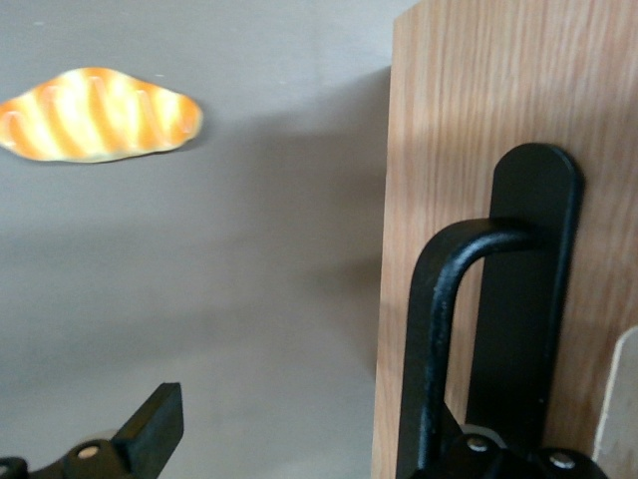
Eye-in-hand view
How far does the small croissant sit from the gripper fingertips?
22 cm
